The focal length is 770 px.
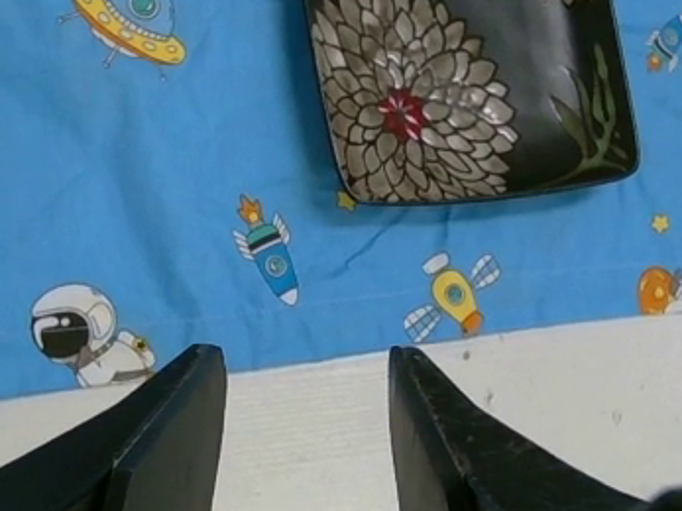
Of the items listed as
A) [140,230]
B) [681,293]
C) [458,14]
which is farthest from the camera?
[681,293]

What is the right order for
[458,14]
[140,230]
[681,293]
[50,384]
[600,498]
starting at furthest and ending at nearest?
1. [681,293]
2. [458,14]
3. [140,230]
4. [50,384]
5. [600,498]

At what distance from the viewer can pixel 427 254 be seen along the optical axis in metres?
0.41

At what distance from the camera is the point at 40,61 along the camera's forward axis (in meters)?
0.34

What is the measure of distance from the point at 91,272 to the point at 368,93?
6.49 inches

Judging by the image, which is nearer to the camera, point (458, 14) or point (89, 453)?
point (89, 453)

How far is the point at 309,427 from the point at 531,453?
29.0 cm

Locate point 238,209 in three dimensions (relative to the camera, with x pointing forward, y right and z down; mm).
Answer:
(371, -49, -22)

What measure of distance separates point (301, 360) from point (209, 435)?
9.50 inches

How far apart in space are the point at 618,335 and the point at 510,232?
0.308 ft

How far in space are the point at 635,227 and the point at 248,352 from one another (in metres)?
0.25

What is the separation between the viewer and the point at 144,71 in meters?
0.36

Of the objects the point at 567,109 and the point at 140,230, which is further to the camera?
the point at 567,109

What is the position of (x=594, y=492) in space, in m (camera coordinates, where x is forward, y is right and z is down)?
(0.077, 0.026, 0.024)

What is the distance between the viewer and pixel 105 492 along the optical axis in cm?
7.8

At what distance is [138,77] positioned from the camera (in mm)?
358

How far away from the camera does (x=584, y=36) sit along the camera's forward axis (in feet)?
1.48

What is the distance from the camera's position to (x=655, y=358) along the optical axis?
0.46 m

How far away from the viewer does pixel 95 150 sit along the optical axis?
0.35m

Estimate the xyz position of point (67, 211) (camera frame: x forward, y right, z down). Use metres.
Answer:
(0.340, -0.121, -0.020)

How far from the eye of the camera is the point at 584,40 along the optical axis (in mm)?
449

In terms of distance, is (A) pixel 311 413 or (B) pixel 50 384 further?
(A) pixel 311 413

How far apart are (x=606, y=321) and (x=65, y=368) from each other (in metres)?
0.30
